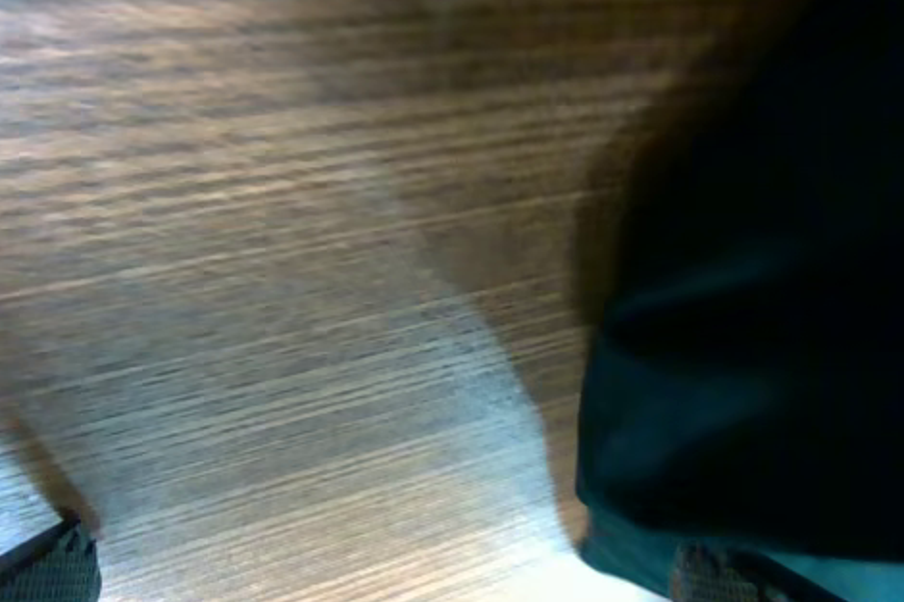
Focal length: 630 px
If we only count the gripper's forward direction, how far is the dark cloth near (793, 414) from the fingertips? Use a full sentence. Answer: Moving straight along its axis, the tool tip reaches the level of the dark cloth near (793, 414) after 1.3 centimeters.
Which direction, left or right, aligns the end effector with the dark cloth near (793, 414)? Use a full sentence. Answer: Relative to my fingers, the dark cloth near (793, 414) is on my right.
